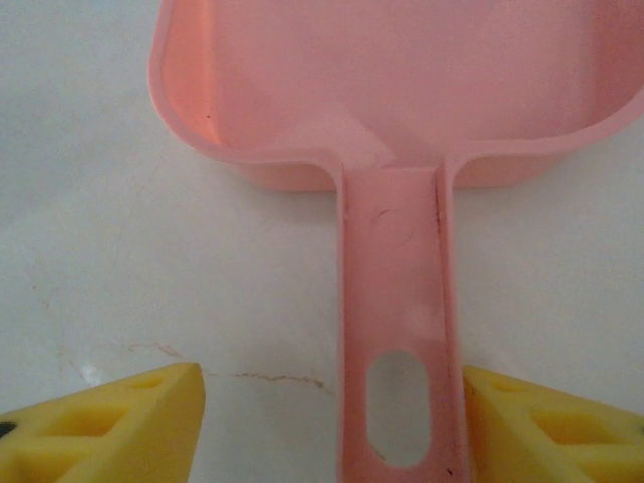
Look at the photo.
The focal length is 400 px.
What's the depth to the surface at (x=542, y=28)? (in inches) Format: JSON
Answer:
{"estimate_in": 5.1}
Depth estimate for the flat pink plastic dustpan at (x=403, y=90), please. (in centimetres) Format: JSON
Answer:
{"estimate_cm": 13.3}
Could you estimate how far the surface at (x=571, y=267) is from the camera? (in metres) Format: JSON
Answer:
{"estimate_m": 0.117}
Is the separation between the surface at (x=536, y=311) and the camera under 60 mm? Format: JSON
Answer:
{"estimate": false}
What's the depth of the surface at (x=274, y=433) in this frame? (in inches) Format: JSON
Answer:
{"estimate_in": 4.7}
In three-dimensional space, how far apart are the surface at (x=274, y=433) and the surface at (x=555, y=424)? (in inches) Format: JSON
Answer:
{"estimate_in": 3.1}
